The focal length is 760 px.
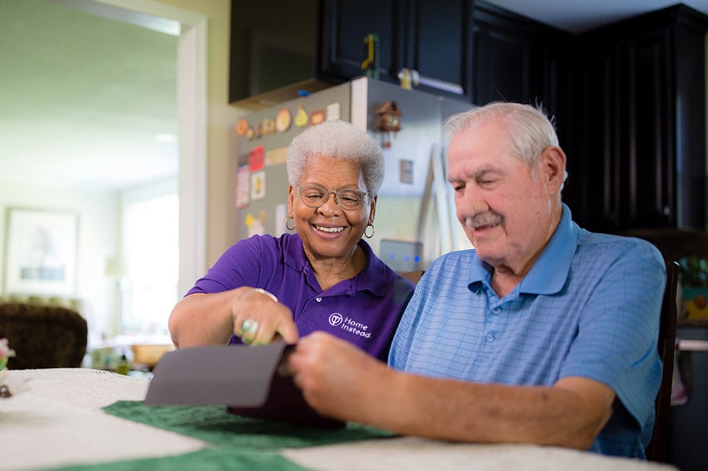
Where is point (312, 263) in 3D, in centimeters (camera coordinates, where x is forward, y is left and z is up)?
(170, 9, -6)

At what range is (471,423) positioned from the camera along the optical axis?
2.58 feet

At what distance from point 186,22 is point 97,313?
25.2ft

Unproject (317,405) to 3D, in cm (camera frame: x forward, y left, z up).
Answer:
(79, 4, -18)

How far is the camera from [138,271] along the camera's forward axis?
1014 centimetres

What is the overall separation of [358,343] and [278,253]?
0.30 m

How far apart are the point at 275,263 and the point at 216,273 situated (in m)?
0.17

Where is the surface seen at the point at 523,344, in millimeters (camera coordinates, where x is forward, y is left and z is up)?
(1100, -246, -158)

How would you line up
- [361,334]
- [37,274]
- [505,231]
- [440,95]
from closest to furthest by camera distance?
[505,231]
[361,334]
[440,95]
[37,274]

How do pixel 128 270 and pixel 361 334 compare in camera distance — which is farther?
pixel 128 270

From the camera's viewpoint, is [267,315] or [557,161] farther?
[557,161]

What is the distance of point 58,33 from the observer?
4.45 m

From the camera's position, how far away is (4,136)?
7.23 meters

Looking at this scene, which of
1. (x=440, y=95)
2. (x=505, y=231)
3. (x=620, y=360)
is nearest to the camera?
(x=620, y=360)

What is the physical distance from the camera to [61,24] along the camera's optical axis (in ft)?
14.1

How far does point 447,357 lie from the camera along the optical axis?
1207mm

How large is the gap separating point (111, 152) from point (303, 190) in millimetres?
6920

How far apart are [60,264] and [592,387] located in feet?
32.4

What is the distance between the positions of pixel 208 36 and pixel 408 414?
3.05 meters

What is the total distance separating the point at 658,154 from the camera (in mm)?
4215

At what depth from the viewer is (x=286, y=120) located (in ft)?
10.5

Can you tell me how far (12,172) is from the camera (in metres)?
8.98

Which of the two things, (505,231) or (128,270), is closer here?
(505,231)
